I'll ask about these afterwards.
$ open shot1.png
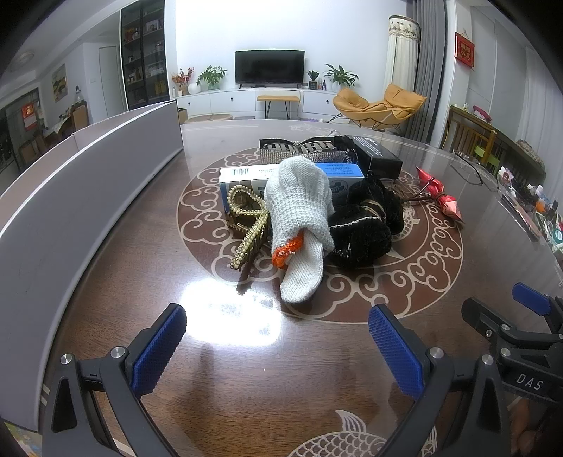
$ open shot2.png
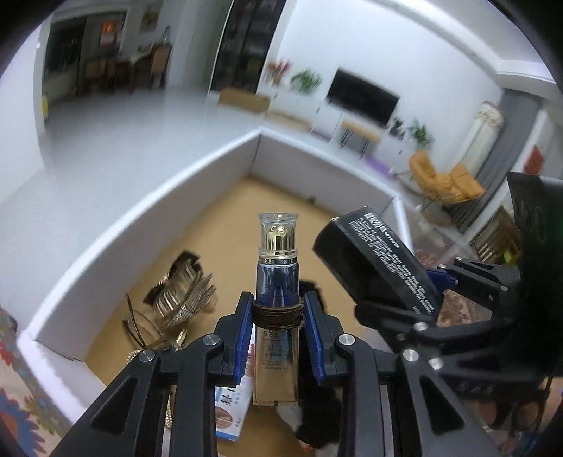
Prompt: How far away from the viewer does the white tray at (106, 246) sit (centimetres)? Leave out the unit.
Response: 18.8

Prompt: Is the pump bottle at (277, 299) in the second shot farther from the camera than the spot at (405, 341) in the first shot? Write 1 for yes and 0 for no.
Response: 1

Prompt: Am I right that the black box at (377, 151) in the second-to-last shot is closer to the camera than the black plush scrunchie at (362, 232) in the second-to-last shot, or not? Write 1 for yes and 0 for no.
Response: 0

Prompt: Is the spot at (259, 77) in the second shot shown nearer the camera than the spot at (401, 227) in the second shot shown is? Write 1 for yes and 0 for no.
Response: 0

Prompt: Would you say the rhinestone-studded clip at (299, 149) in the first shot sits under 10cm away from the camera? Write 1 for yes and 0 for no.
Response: 0

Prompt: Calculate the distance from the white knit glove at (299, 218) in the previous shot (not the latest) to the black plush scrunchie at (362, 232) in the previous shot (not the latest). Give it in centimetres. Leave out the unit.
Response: 5.3

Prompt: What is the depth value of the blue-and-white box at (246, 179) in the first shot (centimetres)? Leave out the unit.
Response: 18.7

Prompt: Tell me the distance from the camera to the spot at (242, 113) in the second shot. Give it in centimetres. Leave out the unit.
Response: 237.4

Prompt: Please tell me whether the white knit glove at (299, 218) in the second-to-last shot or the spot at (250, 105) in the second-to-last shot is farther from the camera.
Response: spot at (250, 105) in the second-to-last shot

